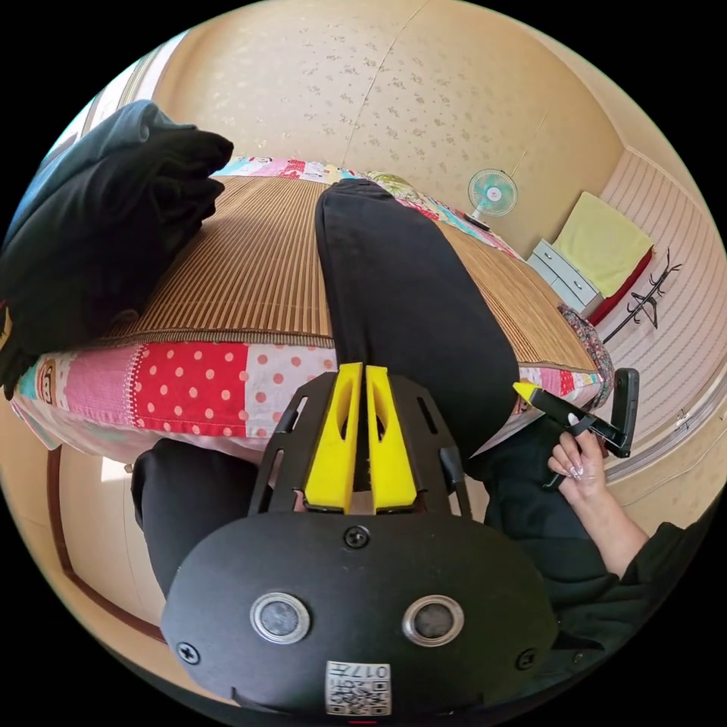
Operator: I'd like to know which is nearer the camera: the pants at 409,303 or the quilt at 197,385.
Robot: quilt
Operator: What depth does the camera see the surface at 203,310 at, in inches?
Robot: 7.3
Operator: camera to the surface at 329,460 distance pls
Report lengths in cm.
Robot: 7.1
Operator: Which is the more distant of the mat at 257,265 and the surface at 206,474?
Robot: mat at 257,265
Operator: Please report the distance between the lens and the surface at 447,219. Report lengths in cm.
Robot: 99.3
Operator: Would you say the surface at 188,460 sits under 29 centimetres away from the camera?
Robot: yes
